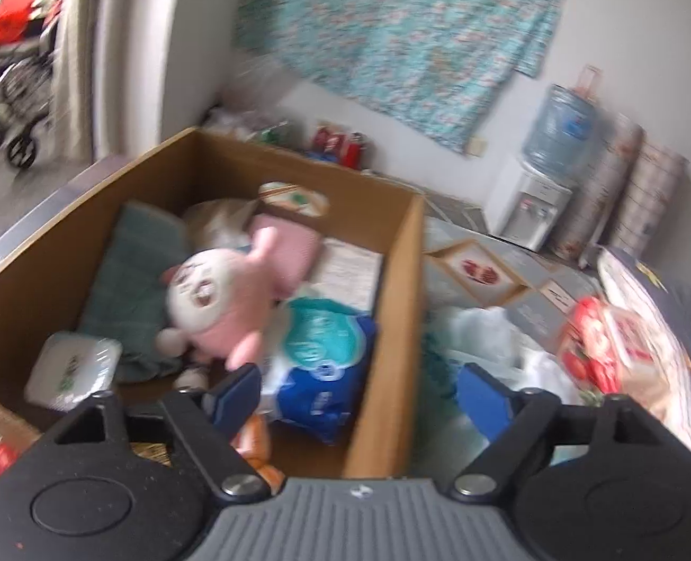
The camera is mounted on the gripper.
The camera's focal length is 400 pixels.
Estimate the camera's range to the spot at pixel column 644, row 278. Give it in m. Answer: About 0.586 metres.
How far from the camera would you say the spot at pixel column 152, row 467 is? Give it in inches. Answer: The spot at pixel column 152, row 467 sits about 2.4 inches away.
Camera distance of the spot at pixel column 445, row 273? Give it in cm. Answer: The spot at pixel column 445, row 273 sits about 56.7 centimetres away.
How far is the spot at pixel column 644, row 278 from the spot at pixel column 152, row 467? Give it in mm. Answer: I'd say 789 millimetres.
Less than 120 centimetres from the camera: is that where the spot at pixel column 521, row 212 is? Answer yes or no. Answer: no
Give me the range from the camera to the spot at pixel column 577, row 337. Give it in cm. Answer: About 50.6 centimetres.
